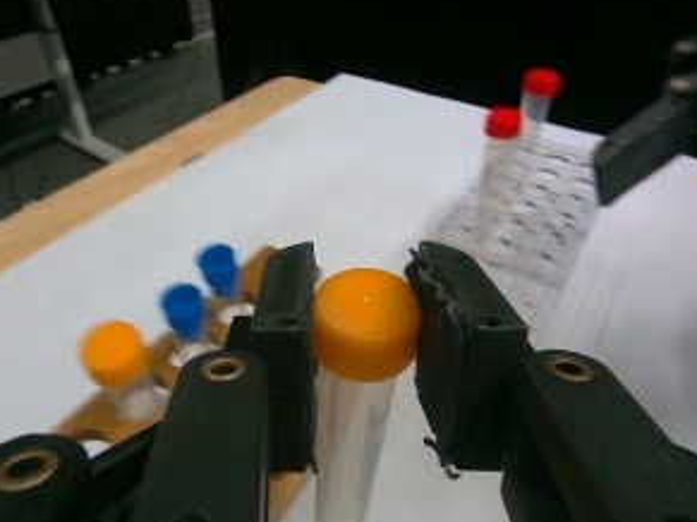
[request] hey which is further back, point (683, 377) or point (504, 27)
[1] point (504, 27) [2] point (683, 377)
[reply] 1
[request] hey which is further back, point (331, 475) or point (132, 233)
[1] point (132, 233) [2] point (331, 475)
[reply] 1
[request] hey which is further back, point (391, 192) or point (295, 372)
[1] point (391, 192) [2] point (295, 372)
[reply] 1
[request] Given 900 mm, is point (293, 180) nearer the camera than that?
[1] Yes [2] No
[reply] 1
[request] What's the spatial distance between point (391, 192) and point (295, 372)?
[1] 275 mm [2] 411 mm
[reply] 2
